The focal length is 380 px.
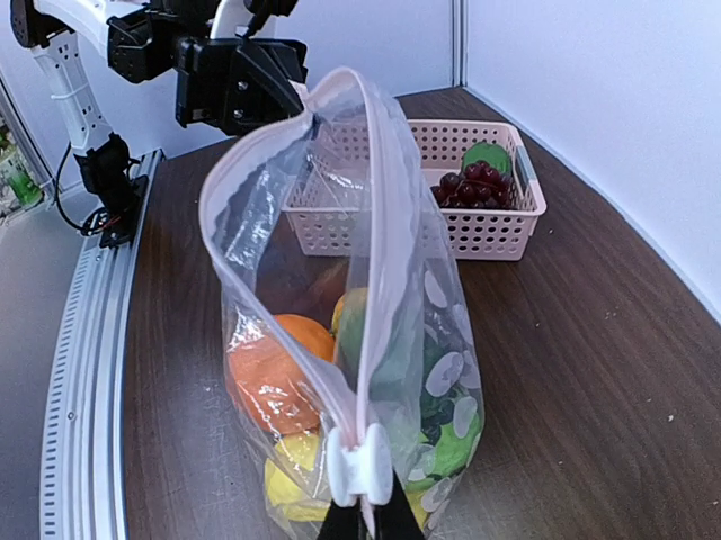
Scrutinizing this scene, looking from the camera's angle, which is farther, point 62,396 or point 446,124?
point 446,124

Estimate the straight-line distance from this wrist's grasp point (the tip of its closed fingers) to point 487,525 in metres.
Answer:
0.24

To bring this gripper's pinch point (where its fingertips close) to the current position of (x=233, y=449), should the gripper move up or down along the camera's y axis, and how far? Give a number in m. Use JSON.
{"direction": "down", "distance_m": 0.115}

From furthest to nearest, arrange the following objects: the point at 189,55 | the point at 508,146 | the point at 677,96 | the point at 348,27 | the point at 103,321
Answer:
the point at 348,27, the point at 508,146, the point at 103,321, the point at 677,96, the point at 189,55

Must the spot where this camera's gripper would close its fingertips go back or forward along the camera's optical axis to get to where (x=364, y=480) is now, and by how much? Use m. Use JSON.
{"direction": "back", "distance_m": 0.020}

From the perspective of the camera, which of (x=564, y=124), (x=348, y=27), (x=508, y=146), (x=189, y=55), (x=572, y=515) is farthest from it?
(x=348, y=27)

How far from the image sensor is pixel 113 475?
0.29 metres

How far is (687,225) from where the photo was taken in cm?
38.3

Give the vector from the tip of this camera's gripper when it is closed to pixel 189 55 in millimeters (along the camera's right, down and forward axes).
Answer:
(-117, -194, 114)

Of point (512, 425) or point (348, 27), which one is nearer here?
point (512, 425)

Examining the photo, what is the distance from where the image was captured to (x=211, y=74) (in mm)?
221

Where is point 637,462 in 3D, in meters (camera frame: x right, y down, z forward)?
(0.250, 0.180, 0.259)

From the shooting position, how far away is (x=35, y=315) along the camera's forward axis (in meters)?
0.45

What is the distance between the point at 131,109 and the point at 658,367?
0.99 m

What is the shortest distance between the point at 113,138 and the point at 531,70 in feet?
2.41

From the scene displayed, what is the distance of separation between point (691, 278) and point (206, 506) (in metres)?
0.64

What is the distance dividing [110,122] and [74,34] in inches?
13.38

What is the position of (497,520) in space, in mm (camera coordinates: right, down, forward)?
(107, 207, 253)

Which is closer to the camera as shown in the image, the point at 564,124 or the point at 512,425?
the point at 512,425

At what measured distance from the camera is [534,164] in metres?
0.57

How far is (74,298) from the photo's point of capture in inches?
18.29

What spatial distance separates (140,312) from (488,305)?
42.9cm

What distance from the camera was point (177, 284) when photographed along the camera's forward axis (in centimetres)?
46.5

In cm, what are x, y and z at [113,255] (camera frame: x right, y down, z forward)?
(-40.4, -1.9, 51.9)

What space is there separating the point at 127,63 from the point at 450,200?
1.211 feet

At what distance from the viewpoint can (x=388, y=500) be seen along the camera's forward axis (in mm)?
69

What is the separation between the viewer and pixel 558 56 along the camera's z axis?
0.52 m
